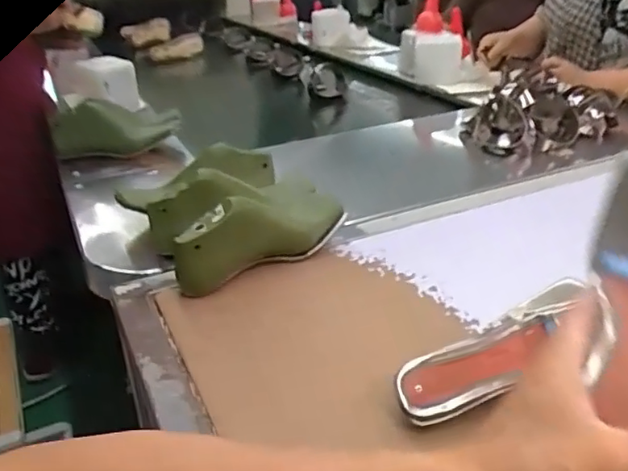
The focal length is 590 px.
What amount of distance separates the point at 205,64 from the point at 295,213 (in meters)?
1.560

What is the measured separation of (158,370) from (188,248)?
14.2 centimetres

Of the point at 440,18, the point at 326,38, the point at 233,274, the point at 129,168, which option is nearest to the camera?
the point at 233,274

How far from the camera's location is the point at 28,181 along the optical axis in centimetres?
130.9

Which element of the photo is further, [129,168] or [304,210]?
[129,168]

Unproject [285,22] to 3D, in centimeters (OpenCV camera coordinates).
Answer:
(-11.2, -84.9, 236.7)

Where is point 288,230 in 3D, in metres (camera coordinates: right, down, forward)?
(-0.032, -0.006, 0.735)

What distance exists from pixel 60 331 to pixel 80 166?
80.9cm

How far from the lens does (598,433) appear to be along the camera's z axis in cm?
29.2

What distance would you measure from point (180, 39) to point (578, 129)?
147.4 cm

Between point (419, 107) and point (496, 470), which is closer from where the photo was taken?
point (496, 470)

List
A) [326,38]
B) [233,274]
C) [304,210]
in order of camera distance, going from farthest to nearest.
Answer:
[326,38] > [304,210] > [233,274]

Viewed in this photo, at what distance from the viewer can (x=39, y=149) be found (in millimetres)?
1223

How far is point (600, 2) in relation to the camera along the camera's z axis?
1.361 m

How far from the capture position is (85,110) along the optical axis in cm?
109.8

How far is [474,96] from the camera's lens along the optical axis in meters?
1.439

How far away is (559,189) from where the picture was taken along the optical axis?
92.3 cm

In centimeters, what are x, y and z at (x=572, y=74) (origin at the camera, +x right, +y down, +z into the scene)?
(58.9, -36.6, 135.2)

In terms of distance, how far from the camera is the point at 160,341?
0.617 metres

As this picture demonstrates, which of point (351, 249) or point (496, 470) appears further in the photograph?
point (351, 249)

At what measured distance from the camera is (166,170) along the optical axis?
1085mm

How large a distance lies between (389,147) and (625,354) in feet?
3.586

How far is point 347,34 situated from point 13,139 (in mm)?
1123
